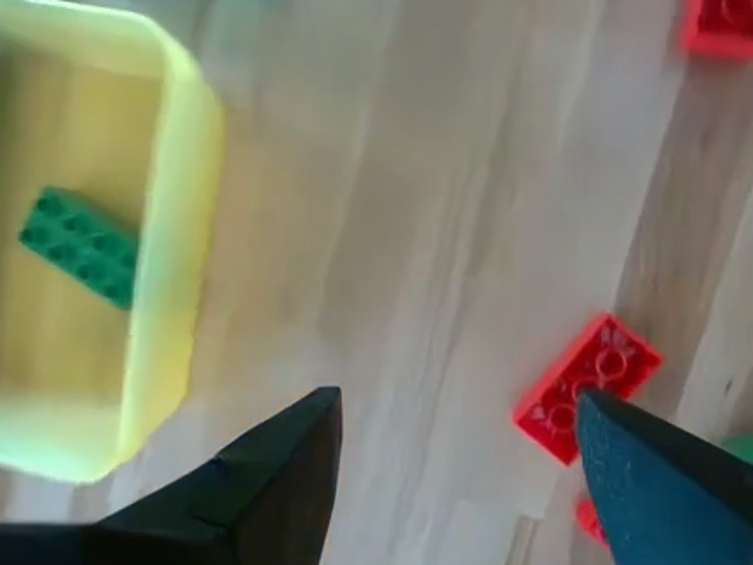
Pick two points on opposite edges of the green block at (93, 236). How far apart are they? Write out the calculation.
True span ≈ 3.5 cm
Endpoints: (69, 275), (109, 213)
Span in pixels = sqrt((109 - 69)^2 + (275 - 213)^2) = 74 px
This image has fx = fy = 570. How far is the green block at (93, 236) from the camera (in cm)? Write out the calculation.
Distance = focal length * true span / span in pixels = 570 * 3.5 / 74 = 27.0 cm
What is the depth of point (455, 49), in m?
0.26
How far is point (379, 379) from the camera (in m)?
0.28
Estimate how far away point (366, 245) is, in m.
0.27
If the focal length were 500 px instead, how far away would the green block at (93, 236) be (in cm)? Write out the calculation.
Distance = focal length * true span / span in pixels = 500 * 3.5 / 74 = 23.6 cm
